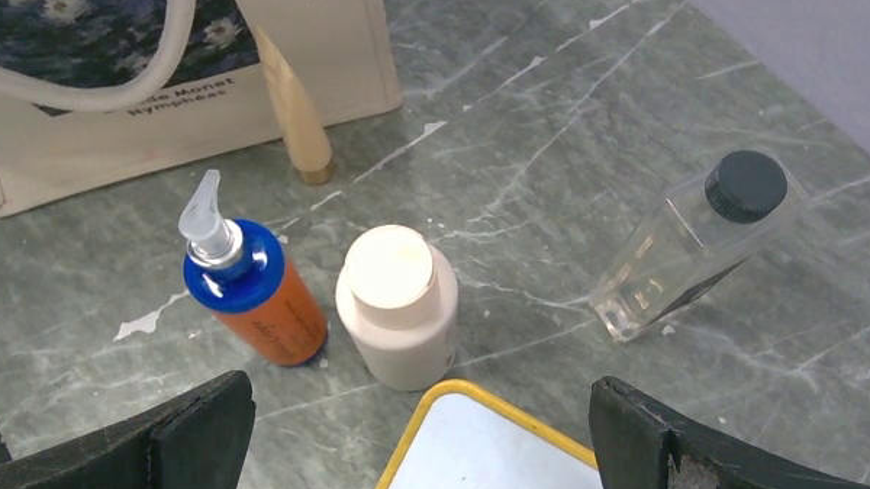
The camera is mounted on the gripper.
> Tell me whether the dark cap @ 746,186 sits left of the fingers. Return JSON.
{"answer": false}
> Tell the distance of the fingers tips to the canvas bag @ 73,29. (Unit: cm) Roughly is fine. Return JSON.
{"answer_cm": 36}
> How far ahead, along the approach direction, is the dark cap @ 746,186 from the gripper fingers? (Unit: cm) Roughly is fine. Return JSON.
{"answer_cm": 15}
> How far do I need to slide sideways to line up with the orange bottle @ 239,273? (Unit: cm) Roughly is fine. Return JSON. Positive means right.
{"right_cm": -11}
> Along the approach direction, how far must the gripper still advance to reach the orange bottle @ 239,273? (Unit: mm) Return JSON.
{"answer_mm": 127}
